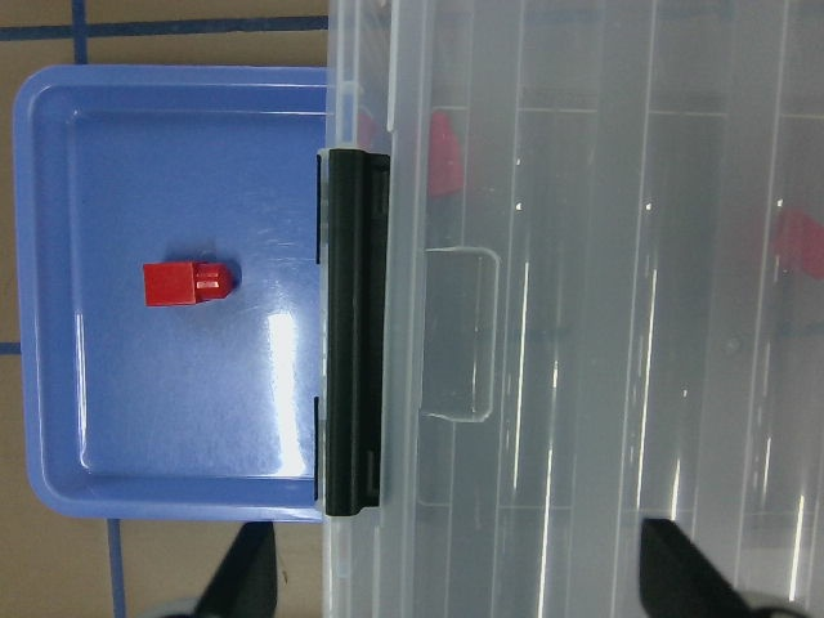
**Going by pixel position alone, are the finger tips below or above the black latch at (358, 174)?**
below

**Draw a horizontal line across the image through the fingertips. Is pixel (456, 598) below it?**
yes

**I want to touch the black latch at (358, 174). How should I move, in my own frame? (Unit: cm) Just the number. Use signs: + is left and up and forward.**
(3.9, 10.9, 13.3)

